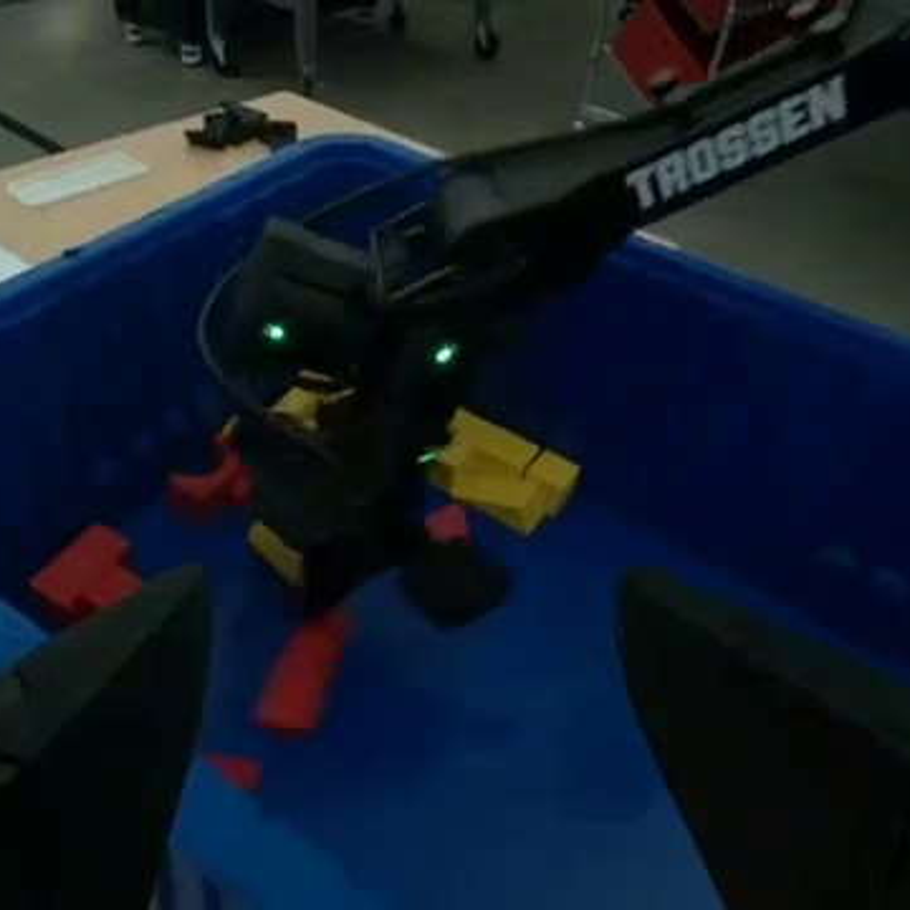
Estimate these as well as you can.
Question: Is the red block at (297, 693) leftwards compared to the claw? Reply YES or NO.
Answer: YES

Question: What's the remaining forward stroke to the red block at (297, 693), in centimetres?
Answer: 29 cm

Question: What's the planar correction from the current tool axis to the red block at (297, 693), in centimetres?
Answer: left 4 cm / down 23 cm

